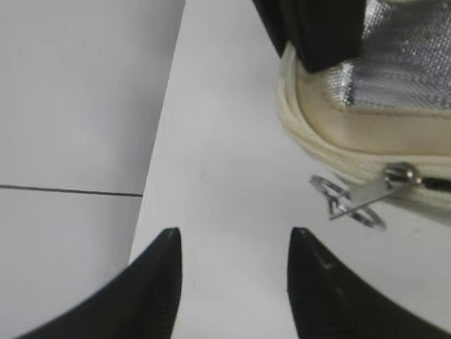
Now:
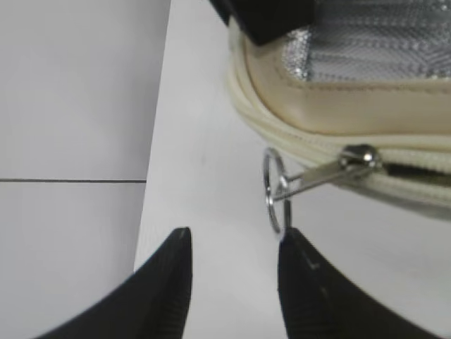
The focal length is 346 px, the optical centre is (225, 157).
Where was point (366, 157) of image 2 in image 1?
[408, 174]
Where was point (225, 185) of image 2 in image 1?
[225, 201]
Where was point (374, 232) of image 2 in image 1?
[373, 249]
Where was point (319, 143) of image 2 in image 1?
[361, 159]
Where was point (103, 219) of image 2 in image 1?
[96, 231]
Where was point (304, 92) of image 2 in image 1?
[344, 115]
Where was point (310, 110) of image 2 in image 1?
[351, 131]
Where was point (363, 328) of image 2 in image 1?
on the gripper
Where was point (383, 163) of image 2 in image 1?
[422, 178]
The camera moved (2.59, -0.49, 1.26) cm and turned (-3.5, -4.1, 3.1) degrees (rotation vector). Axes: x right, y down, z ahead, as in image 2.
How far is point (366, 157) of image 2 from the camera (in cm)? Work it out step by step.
Match in image 1: (408, 174)
Lens distortion: small
Corrected for the turn = (408, 174) rotated by (3.5, 4.1, -3.1) degrees = (441, 142)
Parallax in x = 441 - 366 = 75 px
Pixels from centre = 441 - 225 = 216 px
Depth = (focal length × move right - pixels from centre × move ahead) / parallax = (346 × 2.59 - 216 × 1.26) / 75 = (896.14 - 272.16) / 75 = 623.98 / 75 = 8.3 cm
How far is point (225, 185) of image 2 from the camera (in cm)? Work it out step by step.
Match in image 1: (225, 201)
Lens distortion: small
Corrected for the turn = (225, 201) rotated by (3.5, 4.1, -3.1) degrees = (252, 179)
Parallax in x = 252 - 225 = 27 px
Pixels from centre = 252 - 225 = 27 px
Depth = (focal length × move right - pixels from centre × move ahead) / parallax = (346 × 2.59 - 27 × 1.26) / 27 = (896.14 - 34.02) / 27 = 862.12 / 27 = 31.9 cm
